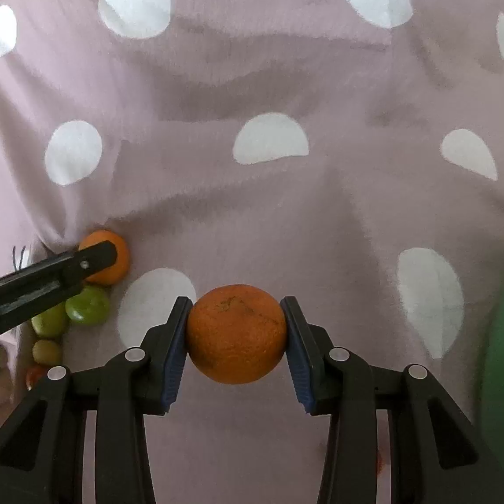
### Can you estimate how wide the orange near (237,326) actually is (millimetres)?
around 38 millimeters

